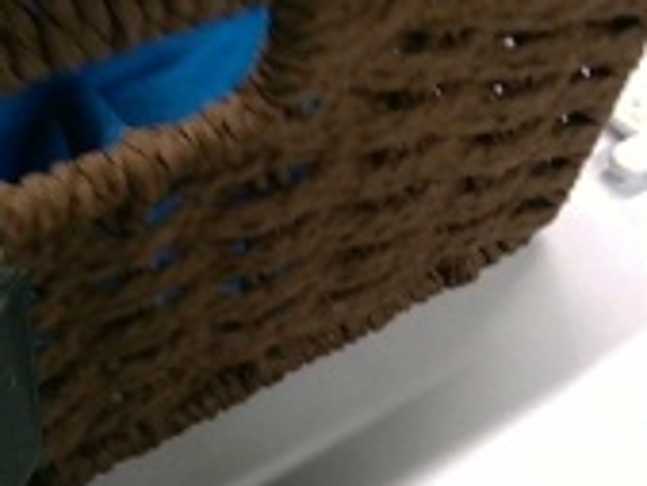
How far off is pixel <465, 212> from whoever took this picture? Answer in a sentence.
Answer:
The depth of pixel <465, 212> is 16.7 centimetres.
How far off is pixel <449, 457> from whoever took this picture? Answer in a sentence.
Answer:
The depth of pixel <449, 457> is 16.6 centimetres.
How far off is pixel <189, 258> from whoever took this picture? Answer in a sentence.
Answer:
The depth of pixel <189, 258> is 12.4 centimetres.
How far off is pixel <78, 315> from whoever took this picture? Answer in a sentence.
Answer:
The depth of pixel <78, 315> is 11.8 centimetres.
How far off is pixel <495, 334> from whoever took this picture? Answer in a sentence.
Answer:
The depth of pixel <495, 334> is 18.6 centimetres.
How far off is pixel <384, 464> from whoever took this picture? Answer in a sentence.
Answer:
The depth of pixel <384, 464> is 16.4 centimetres.
